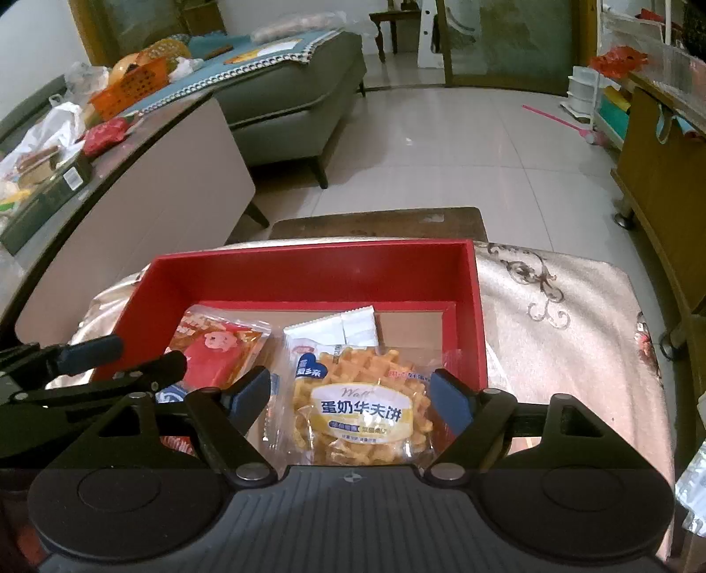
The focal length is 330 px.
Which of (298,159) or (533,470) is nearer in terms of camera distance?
(533,470)

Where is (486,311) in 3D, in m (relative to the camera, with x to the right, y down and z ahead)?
(0.111, 0.010, 0.256)

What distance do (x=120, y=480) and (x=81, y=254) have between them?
0.432 meters

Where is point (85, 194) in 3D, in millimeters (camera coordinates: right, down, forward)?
(-368, -145, 326)

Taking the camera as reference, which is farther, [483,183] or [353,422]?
[483,183]

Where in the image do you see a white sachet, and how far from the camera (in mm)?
[336, 326], 258 mm

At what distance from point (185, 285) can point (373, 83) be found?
171.6 centimetres

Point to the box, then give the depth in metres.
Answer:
[309, 260], 0.251 metres

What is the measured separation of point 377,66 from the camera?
1.811 meters

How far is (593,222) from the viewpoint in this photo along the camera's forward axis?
2.102 feet

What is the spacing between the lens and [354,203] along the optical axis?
2.743ft

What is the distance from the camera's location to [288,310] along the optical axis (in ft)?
0.949

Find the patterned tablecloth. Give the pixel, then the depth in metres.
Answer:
[552, 317], 0.237 metres

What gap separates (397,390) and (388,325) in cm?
9.3

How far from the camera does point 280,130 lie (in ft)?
2.354

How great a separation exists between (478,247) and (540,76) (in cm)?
157.1

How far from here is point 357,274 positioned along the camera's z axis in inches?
10.07

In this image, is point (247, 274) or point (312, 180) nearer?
point (247, 274)

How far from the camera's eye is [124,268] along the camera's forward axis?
404 millimetres

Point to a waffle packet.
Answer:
(362, 405)

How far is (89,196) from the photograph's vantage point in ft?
1.059
